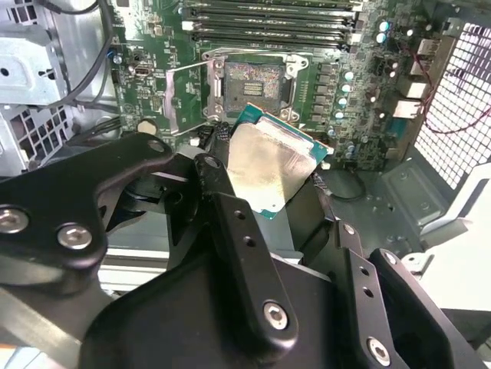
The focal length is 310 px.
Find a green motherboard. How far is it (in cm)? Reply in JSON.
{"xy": [321, 64], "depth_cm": 29.4}
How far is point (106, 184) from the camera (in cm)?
7.7
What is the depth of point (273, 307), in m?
0.063
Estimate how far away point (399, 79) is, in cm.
29.7
